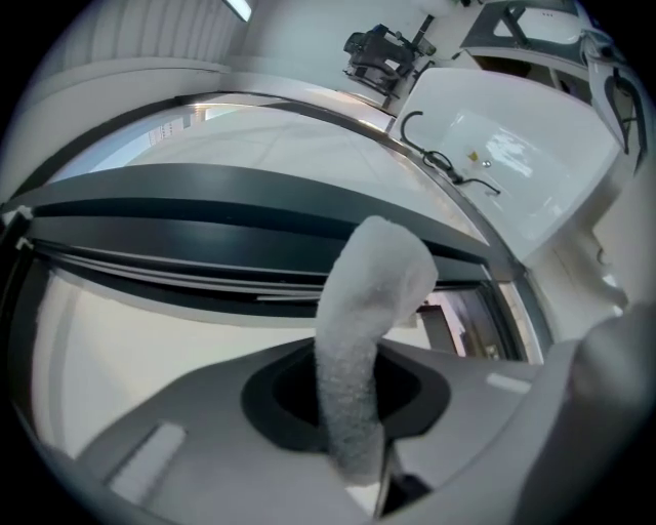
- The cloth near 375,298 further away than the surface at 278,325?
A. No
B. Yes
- A
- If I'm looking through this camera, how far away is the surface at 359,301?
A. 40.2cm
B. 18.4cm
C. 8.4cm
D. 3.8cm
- C
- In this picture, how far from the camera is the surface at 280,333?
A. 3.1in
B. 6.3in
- B
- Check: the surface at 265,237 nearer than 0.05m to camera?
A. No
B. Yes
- A
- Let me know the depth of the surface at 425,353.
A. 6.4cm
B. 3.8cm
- A
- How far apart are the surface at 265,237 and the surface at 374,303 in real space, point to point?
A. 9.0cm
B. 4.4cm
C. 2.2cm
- A
